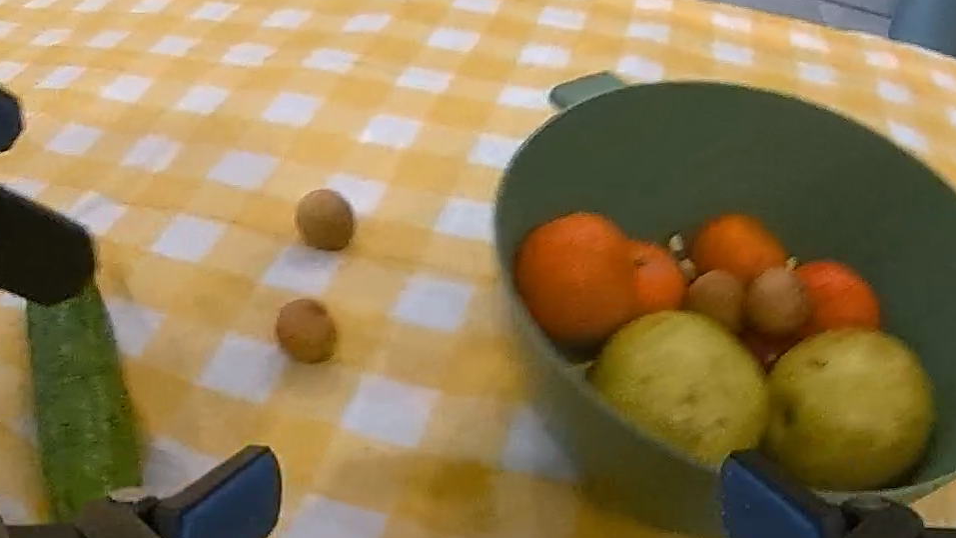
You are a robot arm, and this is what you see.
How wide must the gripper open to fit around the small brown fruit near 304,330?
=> approximately 2.4 centimeters
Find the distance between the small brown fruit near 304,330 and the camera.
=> approximately 28.3 centimeters
